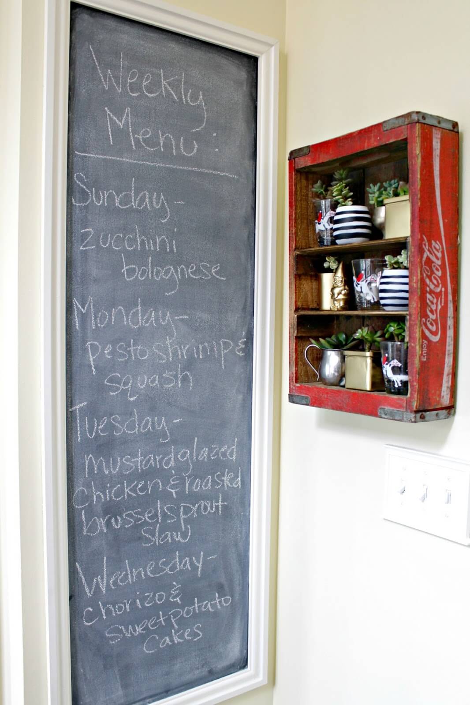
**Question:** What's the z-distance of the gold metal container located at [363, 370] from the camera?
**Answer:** 1.42 meters

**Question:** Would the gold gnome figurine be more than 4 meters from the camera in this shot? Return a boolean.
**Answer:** False

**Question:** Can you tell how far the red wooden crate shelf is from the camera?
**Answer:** 1.31 meters

